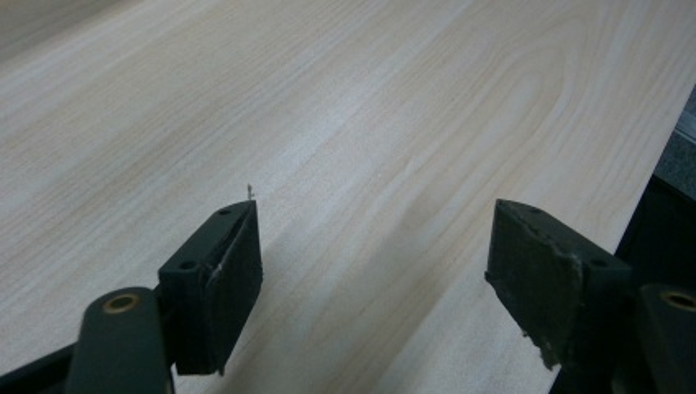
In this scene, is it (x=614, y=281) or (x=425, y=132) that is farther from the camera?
(x=425, y=132)

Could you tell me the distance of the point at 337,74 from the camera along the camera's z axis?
0.149m

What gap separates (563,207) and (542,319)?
0.083m

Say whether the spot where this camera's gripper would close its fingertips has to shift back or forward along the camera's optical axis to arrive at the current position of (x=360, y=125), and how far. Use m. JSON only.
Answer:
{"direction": "forward", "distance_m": 0.027}

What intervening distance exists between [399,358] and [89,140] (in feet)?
0.420

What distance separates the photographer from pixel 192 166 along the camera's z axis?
12.5 cm

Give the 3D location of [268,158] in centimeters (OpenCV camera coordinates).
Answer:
(-2.9, -1.4, 13.0)

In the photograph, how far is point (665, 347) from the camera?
4.9 cm

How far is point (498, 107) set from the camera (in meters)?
0.153

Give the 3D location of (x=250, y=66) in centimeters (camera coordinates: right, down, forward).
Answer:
(-4.0, -5.3, 14.4)

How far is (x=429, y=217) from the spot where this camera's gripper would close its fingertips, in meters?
0.025

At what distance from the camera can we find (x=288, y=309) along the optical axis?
0.365ft

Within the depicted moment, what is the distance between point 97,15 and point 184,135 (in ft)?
0.225

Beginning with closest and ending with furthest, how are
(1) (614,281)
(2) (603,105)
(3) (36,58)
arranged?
(1) (614,281) → (3) (36,58) → (2) (603,105)

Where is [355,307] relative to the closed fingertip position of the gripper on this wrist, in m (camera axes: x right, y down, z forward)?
(-0.007, 0.028, 0.001)

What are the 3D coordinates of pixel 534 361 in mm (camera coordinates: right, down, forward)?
(60, 54, 115)

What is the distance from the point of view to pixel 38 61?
0.435ft

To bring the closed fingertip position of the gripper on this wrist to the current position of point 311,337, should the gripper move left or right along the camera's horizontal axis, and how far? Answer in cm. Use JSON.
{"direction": "left", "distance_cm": 2.1}

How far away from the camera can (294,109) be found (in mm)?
140

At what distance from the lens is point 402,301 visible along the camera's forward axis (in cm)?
11.7

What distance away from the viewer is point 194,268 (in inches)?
2.51

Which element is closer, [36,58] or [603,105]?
[36,58]

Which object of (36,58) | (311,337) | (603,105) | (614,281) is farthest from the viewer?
(603,105)

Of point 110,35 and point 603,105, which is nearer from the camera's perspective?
point 110,35

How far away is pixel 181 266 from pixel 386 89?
11.2 cm

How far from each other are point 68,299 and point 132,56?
0.302 feet
